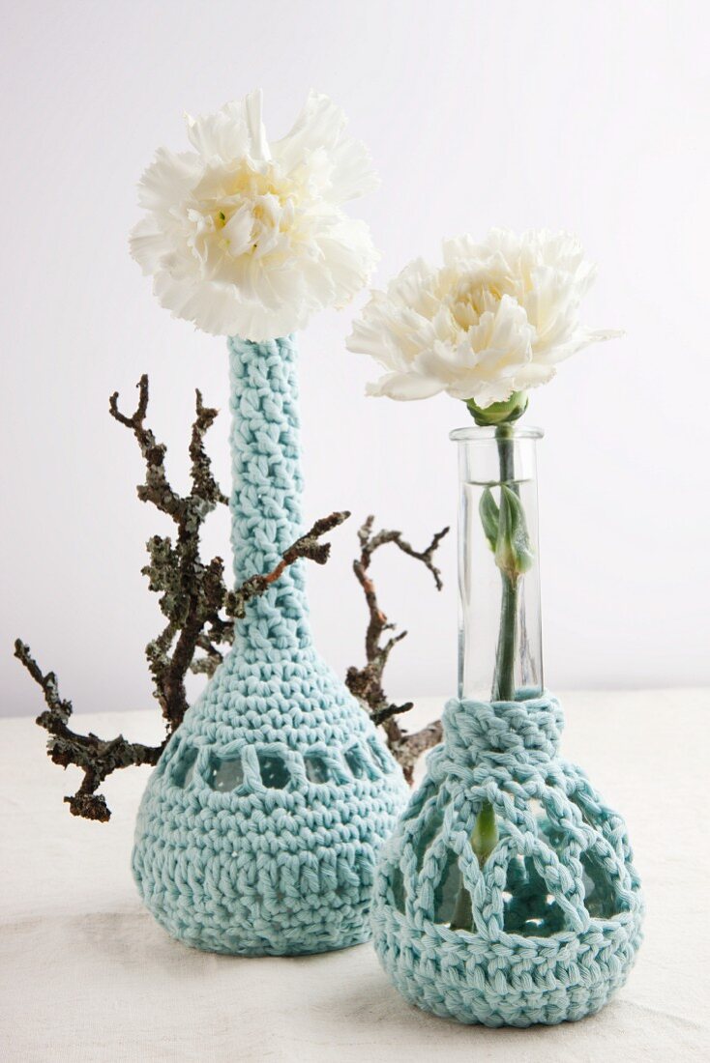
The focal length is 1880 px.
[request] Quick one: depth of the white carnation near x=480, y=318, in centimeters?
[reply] 50.0 centimeters.
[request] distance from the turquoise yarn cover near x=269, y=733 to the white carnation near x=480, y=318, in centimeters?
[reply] 15.6 centimeters.
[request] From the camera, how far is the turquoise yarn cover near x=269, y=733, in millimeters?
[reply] 580 millimeters.
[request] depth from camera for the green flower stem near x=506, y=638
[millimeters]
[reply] 529 millimeters.
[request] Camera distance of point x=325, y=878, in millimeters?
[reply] 566 millimeters.
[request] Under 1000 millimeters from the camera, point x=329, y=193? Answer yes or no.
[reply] Yes.
